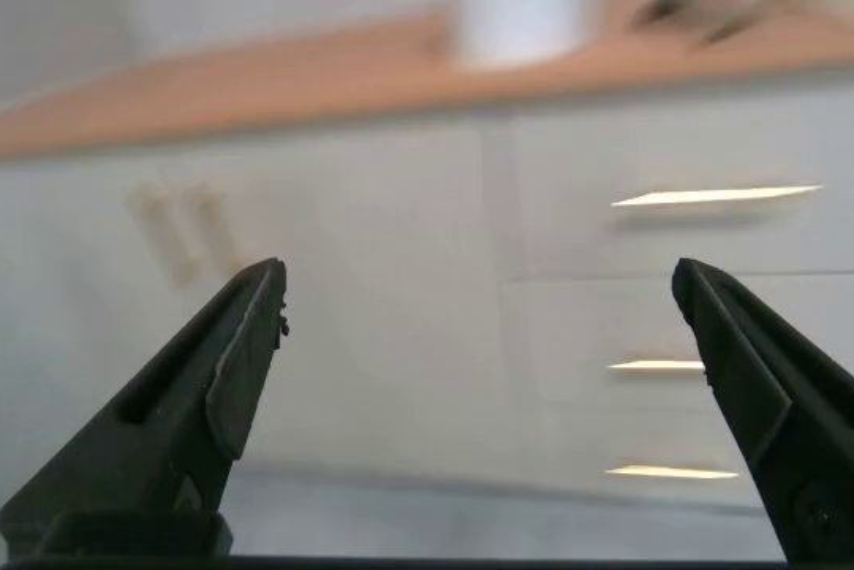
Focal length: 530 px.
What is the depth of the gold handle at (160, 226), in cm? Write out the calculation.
Physical size ≈ 14.5 cm
Edge pixels: (142, 187), (187, 282)
Size in pixels = √((187 - 142)² + (282 - 187)²) = 105 px
Depth = focal length × physical size / size in pixels = 530 × 14.5 / 105 = 73.2 cm
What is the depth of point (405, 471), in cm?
94.5
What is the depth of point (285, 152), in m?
0.611
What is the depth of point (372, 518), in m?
1.022
